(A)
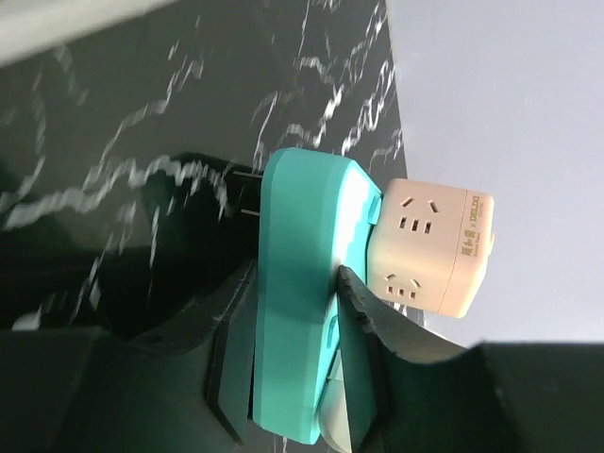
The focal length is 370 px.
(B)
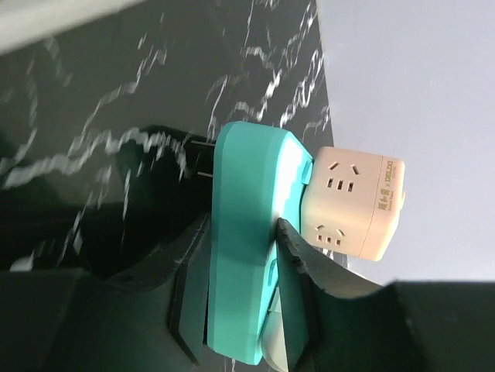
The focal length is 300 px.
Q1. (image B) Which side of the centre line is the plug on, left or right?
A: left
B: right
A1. B

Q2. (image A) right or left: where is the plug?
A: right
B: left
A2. A

